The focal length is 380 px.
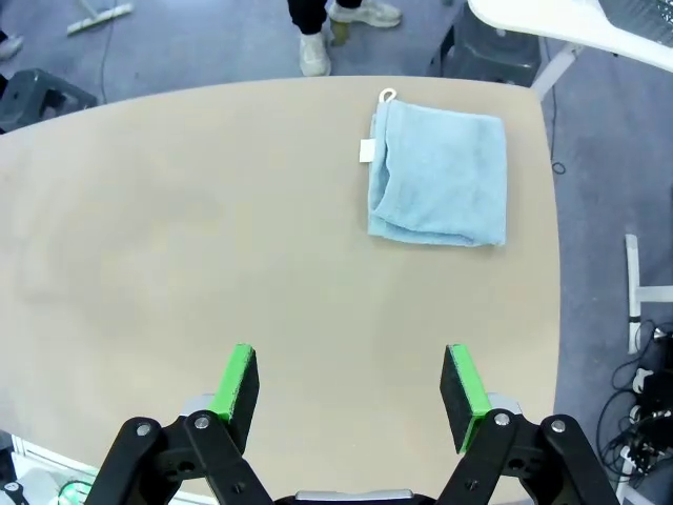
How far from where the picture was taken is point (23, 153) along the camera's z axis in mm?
525

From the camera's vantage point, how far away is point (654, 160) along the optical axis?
1.328 metres

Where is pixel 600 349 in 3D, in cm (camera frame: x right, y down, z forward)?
(108.0, 36.6, 127.8)

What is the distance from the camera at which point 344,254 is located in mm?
471

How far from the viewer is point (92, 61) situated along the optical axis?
153.7cm

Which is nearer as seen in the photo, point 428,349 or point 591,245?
point 428,349

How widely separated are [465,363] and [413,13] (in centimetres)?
178.5

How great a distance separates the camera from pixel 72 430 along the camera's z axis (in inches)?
18.57

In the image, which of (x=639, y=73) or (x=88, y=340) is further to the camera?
(x=639, y=73)

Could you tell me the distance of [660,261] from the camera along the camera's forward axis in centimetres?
128.6

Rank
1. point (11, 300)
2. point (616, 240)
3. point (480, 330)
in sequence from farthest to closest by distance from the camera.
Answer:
point (616, 240)
point (11, 300)
point (480, 330)

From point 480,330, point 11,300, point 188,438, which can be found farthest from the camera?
point 11,300

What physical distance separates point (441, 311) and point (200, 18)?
180.5 cm

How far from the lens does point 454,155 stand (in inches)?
17.92

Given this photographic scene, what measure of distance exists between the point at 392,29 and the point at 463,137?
130.7cm

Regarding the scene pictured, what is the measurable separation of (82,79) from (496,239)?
6.899ft

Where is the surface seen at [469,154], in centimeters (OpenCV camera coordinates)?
(16.8, -13.6, 45.5)

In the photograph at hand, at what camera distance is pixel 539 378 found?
17.31 inches

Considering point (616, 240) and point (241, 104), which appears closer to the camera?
point (241, 104)

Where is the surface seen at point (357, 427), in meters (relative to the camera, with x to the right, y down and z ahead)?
(0.024, 0.210, 0.450)

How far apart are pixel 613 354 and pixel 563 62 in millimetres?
1198

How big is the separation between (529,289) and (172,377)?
487 millimetres

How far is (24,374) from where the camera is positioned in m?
0.486
